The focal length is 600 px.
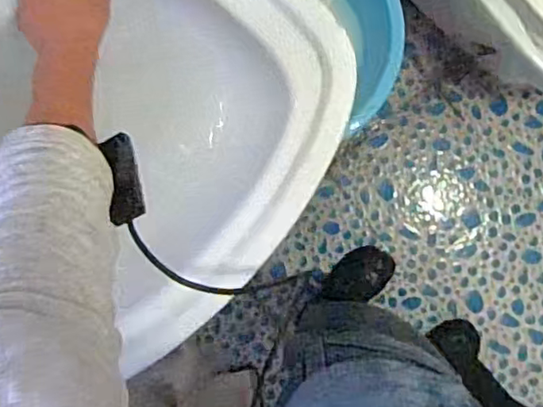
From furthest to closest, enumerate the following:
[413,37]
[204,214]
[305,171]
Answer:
[413,37]
[204,214]
[305,171]

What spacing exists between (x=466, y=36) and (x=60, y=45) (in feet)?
3.668

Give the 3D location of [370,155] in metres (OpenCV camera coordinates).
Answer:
(0.226, -0.113, 1.404)

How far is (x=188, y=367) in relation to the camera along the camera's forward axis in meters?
1.458

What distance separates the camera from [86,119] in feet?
1.418

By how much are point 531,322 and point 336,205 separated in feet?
1.626

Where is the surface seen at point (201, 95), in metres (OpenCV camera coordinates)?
(-0.073, -0.112, 0.612)

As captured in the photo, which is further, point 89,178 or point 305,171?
point 305,171

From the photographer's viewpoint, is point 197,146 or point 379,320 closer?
point 197,146

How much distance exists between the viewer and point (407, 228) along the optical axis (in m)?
1.420

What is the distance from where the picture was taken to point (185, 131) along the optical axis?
0.617m

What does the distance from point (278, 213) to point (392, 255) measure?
0.925 m

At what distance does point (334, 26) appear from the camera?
0.519 meters

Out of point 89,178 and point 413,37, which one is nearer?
point 89,178

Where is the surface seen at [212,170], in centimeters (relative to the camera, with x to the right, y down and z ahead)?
(-6.2, -3.4, 61.3)

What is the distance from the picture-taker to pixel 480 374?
1.416 meters

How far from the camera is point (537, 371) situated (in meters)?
1.396

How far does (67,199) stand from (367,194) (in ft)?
3.609

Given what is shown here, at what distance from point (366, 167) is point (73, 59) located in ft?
3.401

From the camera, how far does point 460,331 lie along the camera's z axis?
4.589ft

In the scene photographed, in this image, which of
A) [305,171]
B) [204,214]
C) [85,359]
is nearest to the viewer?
[85,359]

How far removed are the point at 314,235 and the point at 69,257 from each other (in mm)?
1098

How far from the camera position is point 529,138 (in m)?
1.378
